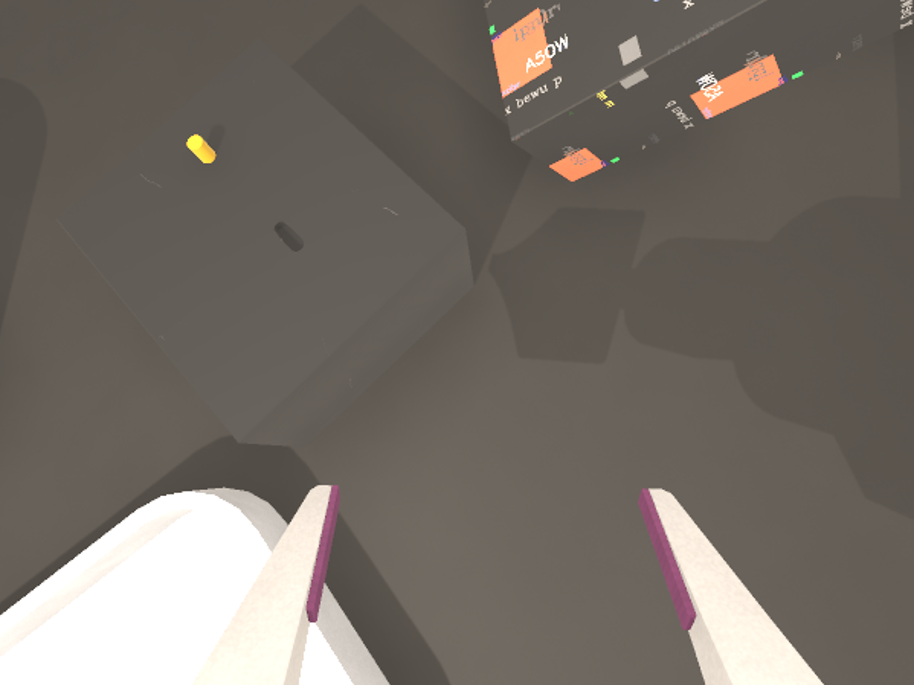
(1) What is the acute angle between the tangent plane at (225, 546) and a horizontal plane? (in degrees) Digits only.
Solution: 0
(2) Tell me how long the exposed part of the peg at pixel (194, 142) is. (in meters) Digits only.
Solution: 0.009
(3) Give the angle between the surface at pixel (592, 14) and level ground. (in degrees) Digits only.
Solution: 33
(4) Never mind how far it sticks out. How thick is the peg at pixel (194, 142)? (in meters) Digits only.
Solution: 0.005
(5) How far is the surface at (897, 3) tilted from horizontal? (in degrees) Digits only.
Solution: 90
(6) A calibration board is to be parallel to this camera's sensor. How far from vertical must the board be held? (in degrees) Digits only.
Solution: 77
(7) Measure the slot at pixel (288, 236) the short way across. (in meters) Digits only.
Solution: 0.005
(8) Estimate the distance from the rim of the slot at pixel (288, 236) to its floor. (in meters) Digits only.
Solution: 0.003
